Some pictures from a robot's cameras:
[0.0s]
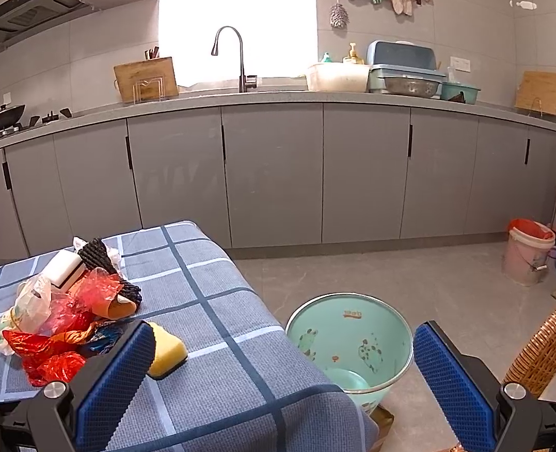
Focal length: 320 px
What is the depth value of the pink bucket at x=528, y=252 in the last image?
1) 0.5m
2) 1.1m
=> 2
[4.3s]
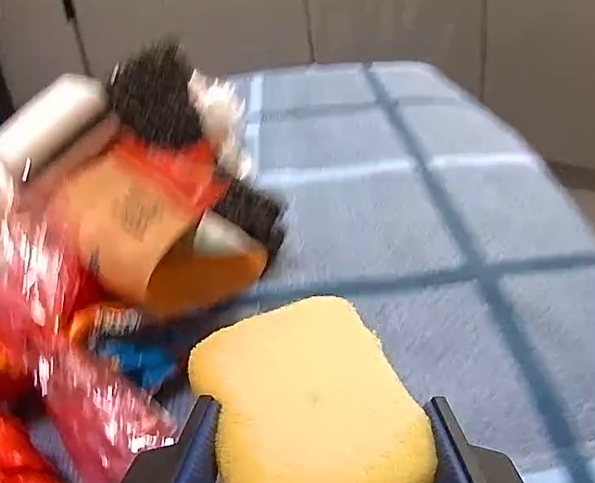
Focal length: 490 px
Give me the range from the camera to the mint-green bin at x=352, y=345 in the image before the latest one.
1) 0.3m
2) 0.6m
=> 2
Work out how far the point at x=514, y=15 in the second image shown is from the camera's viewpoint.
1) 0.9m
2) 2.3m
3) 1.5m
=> 1
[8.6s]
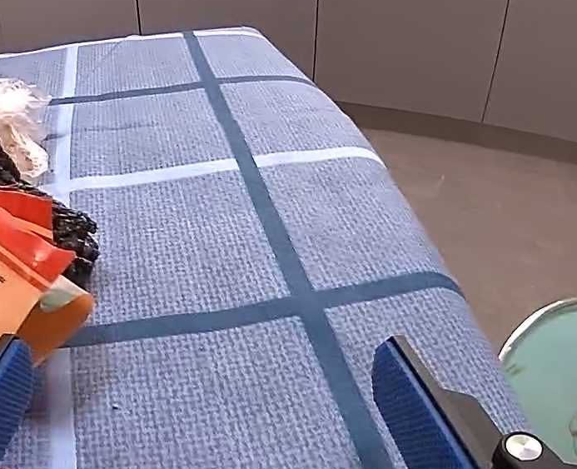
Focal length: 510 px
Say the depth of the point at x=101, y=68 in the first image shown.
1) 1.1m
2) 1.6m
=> 2
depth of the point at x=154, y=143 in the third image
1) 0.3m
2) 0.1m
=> 1
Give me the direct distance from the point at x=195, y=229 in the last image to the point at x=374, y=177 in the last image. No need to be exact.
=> 0.1m.
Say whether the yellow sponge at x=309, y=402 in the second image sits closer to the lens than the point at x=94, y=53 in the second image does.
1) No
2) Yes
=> 2
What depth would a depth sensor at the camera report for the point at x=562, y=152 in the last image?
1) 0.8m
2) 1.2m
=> 2
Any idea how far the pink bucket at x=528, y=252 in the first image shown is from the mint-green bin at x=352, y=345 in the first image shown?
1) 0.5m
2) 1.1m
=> 2
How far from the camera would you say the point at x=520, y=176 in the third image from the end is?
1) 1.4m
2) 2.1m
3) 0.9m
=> 1
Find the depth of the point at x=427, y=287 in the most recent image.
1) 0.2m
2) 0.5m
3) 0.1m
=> 1
